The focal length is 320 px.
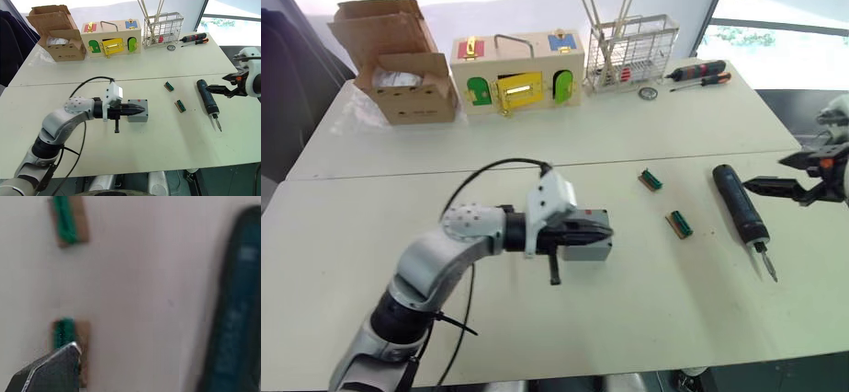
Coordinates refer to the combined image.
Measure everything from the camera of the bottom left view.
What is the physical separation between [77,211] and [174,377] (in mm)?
129

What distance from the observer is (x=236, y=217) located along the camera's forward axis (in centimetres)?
23.1

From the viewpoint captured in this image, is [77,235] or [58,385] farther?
[77,235]

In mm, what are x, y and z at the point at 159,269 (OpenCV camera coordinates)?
(20, -17, 220)

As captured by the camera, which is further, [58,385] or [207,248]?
[207,248]

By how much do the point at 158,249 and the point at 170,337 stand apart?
0.061m

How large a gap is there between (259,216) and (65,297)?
0.137 metres

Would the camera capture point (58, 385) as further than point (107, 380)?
No

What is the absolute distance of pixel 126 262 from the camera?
221 mm

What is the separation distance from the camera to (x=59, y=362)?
95 mm

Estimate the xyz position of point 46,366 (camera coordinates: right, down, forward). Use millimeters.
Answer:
(-22, 19, 88)

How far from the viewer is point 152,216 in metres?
0.229

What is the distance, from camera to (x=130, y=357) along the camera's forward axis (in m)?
0.204

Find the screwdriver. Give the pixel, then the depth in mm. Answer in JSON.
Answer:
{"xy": [239, 327], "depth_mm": 187}

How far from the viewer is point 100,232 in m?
0.226

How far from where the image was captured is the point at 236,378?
177mm

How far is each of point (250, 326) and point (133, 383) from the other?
7.9 cm

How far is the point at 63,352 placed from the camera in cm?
9.8
